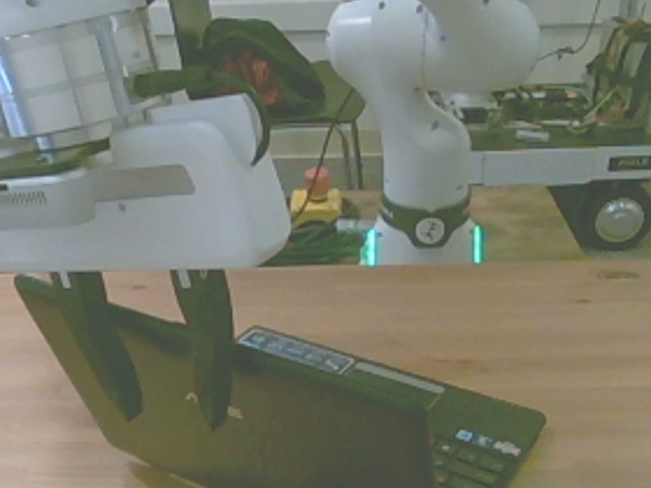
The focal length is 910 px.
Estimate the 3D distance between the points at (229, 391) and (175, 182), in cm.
12.4
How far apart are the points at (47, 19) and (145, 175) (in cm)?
8.2
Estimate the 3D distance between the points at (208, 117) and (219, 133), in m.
0.009
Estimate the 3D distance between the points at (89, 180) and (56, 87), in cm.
5.7
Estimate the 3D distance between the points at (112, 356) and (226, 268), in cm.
10.8
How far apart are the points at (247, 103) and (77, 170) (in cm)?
10.5
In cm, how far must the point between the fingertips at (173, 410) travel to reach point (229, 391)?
4.7
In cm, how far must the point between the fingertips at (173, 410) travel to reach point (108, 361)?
4.8
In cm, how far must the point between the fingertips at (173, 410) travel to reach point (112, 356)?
4.8
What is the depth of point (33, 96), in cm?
41.6
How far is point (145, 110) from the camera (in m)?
0.43
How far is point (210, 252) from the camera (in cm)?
43.4
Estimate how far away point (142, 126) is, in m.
0.42
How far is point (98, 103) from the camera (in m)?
0.42
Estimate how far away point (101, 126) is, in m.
0.44
